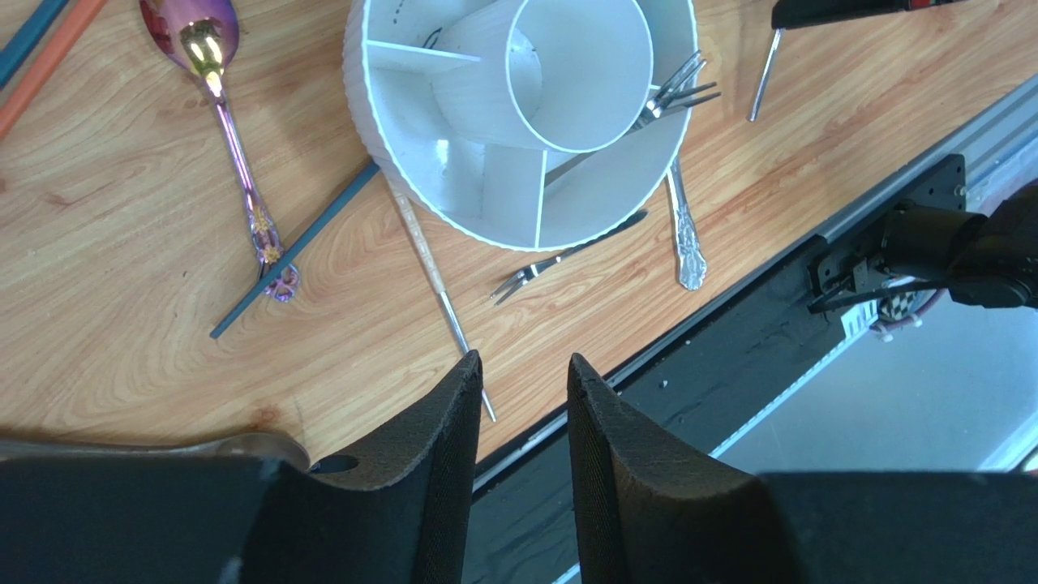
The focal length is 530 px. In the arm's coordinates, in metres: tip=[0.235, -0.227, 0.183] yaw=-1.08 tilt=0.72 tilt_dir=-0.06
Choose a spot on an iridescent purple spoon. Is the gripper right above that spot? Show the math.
Iridescent purple spoon: pixel (192, 25)
Going straight down, the gripper lands at: (398, 251)
Gap right in the picture: about -0.086 m
Gap up in the picture: about 0.108 m
Picture right, in the arm's axes = (cos(yaw), sin(yaw)) = (cos(-1.08), sin(-1.08)) = (0.471, -0.882)
Picture up, in the arm's axes = (-sin(yaw), cos(yaw)) = (0.882, 0.471)
Move = gap right * picture right + gap up * picture up = -0.086 * (0.471, -0.882) + 0.108 * (0.882, 0.471) = (0.055, 0.127) m
New position = tip + move = (0.235, -0.227) + (0.055, 0.127) = (0.290, -0.100) m
Distance to move = sqrt(0.055^2 + 0.127^2) = 0.138 m
Lined up (within 0.02 m)? 0.138 >= 0.02, so no
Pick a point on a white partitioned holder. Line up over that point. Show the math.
White partitioned holder: pixel (470, 126)
Going straight down, the gripper lands at: (398, 251)
Gap right in the picture: about 0.027 m
Gap up in the picture: about 0.067 m
Picture right, in the arm's axes = (cos(yaw), sin(yaw)) = (cos(-1.08), sin(-1.08)) = (0.471, -0.882)
Picture up, in the arm's axes = (-sin(yaw), cos(yaw)) = (0.882, 0.471)
Move = gap right * picture right + gap up * picture up = 0.027 * (0.471, -0.882) + 0.067 * (0.882, 0.471) = (0.072, 0.008) m
New position = tip + move = (0.235, -0.227) + (0.072, 0.008) = (0.307, -0.219) m
Distance to move = sqrt(0.072^2 + 0.008^2) = 0.072 m
Lined up before moving (within 0.02 m)? 0.072 >= 0.02, so no
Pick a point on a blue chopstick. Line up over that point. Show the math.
Blue chopstick: pixel (366, 179)
Going straight down, the gripper lands at: (398, 251)
Gap right in the picture: about -0.017 m
Gap up in the picture: about 0.041 m
Picture right, in the arm's axes = (cos(yaw), sin(yaw)) = (cos(-1.08), sin(-1.08)) = (0.471, -0.882)
Picture up, in the arm's axes = (-sin(yaw), cos(yaw)) = (0.882, 0.471)
Move = gap right * picture right + gap up * picture up = -0.017 * (0.471, -0.882) + 0.041 * (0.882, 0.471) = (0.028, 0.034) m
New position = tip + move = (0.235, -0.227) + (0.028, 0.034) = (0.263, -0.193) m
Distance to move = sqrt(0.028^2 + 0.034^2) = 0.044 m
Lined up before moving (within 0.02 m)? 0.044 >= 0.02, so no
